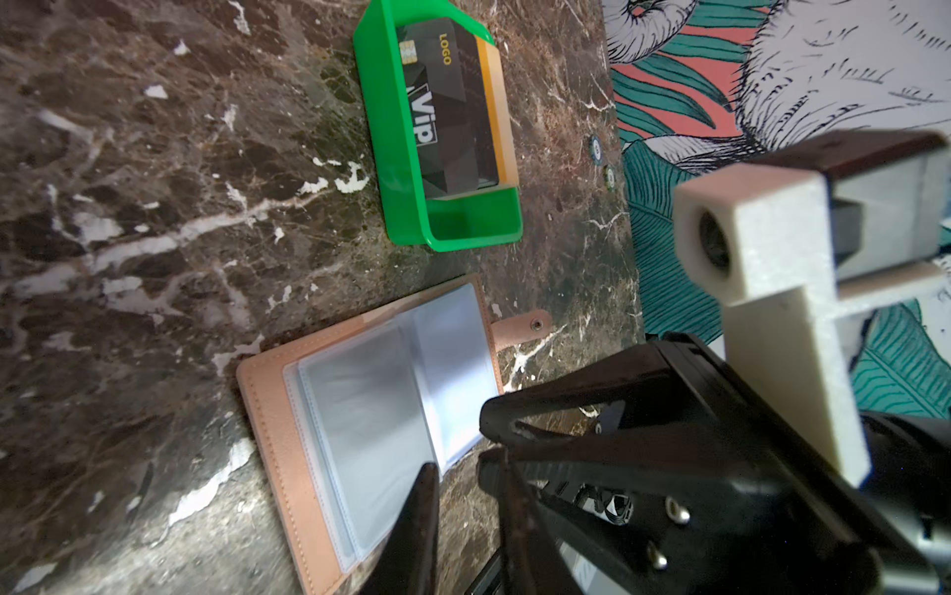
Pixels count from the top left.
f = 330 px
The in-plane displacement between the gripper axis and the green tray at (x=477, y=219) amounts to 1.1 centimetres right and 1.9 centimetres up.
The in-plane displacement between the gripper axis and the black VIP card amounts to 1.3 centimetres left and 11.6 centimetres up.
The depth of the green tray is 24.7 centimetres.
The forward offset of the black VIP card from the gripper's fingertips along the tool axis is 15.9 centimetres.
